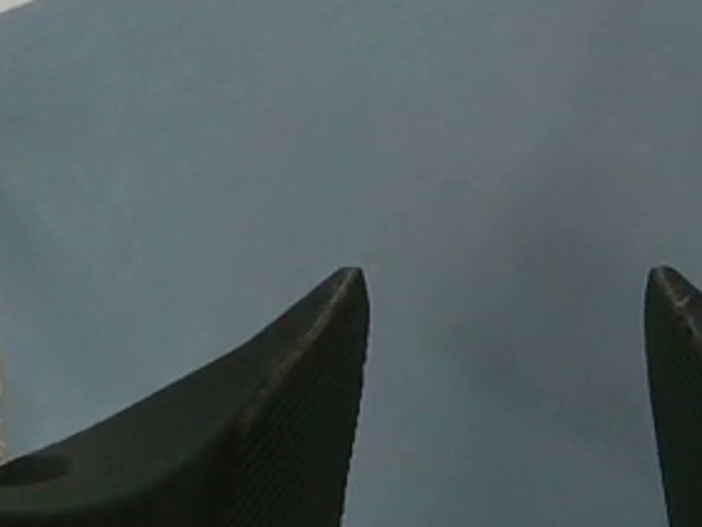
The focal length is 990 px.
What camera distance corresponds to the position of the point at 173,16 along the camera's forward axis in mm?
301

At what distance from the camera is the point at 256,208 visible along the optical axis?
0.290 metres

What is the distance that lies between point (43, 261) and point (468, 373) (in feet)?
0.434

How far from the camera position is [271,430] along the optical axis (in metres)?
0.100

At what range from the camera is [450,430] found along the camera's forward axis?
26.9cm

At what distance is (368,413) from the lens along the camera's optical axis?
0.273m

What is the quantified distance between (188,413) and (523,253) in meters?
0.184

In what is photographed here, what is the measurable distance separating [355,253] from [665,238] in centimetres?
8.6

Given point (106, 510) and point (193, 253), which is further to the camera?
point (193, 253)

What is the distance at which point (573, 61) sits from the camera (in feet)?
0.870

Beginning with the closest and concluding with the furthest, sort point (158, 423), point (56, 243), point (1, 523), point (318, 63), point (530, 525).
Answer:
point (1, 523)
point (158, 423)
point (530, 525)
point (318, 63)
point (56, 243)

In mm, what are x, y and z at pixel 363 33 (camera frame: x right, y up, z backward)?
(4, 67, -283)

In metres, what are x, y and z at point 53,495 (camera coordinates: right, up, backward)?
(-0.019, -0.015, -0.071)

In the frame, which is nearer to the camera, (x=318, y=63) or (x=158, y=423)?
(x=158, y=423)

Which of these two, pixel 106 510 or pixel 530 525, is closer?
pixel 106 510

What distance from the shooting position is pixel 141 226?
0.303m

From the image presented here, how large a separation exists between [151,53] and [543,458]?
0.541 ft

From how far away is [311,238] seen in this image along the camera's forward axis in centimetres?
28.4

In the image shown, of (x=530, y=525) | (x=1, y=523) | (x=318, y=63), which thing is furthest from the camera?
(x=318, y=63)

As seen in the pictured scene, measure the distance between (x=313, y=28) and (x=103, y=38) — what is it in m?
0.067

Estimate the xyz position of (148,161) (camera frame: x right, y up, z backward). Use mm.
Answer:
(-59, 31, -304)

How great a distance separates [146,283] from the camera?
29.9 cm

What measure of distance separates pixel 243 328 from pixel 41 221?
75mm
